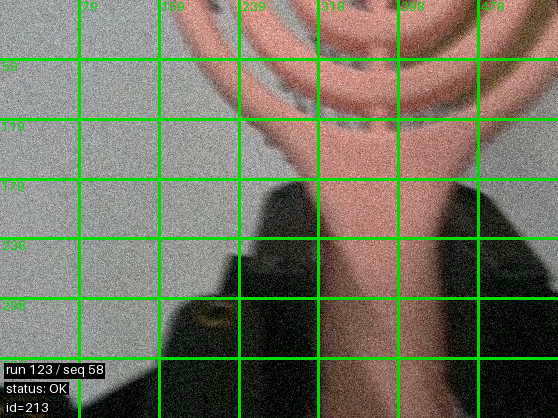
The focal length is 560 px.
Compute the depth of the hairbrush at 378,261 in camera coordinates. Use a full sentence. Along the camera's viewing axis, the hairbrush at 378,261 is 0.085 m out.
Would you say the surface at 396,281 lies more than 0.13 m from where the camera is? no
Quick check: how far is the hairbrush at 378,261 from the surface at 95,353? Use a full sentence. The vector from the hairbrush at 378,261 to the surface at 95,353 has a length of 0.185 m.
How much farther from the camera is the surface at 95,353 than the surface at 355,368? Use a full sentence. The surface at 95,353 sits deeper in the scene than the surface at 355,368, by 0.156 m.
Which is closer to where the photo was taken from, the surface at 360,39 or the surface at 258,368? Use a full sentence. Out of the surface at 360,39 and the surface at 258,368, closest to the camera is the surface at 258,368.
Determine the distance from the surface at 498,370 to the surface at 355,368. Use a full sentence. Going straight from the surface at 498,370 to the surface at 355,368 covers 0.021 m.
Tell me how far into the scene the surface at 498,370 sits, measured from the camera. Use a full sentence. The depth at the surface at 498,370 is 0.071 m.
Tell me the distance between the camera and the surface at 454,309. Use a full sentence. The surface at 454,309 appears at a camera distance of 0.081 m.
